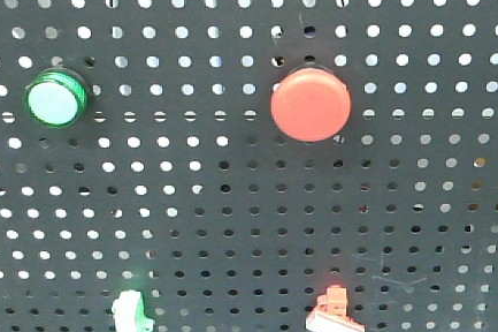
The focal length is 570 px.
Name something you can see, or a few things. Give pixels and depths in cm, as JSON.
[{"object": "black perforated pegboard panel", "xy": [423, 118], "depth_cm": 30.0}]
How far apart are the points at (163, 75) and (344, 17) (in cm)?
9.6
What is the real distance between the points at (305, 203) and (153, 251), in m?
0.097
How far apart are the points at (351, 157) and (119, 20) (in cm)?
14.1
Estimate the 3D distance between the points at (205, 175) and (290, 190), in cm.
4.9
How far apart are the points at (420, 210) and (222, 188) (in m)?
0.115
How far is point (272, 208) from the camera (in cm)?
32.7
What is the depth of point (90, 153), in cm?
30.8
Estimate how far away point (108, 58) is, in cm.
28.3
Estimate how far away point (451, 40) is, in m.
0.281
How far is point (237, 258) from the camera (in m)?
0.342
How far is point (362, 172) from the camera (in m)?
0.316
